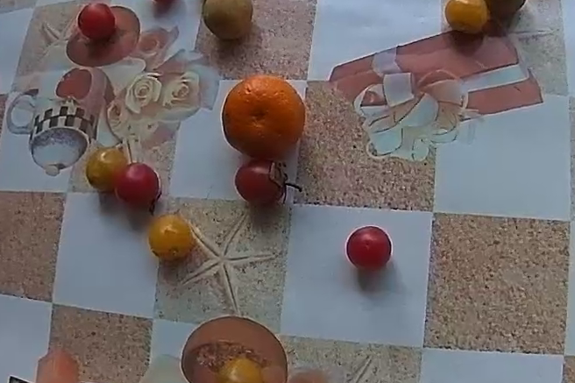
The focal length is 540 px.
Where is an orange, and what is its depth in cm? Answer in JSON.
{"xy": [266, 113], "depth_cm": 23.3}
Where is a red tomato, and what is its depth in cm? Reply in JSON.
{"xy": [367, 248], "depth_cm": 23.5}
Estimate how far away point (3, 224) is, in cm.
27.9
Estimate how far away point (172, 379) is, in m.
0.251
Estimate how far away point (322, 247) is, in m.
0.253
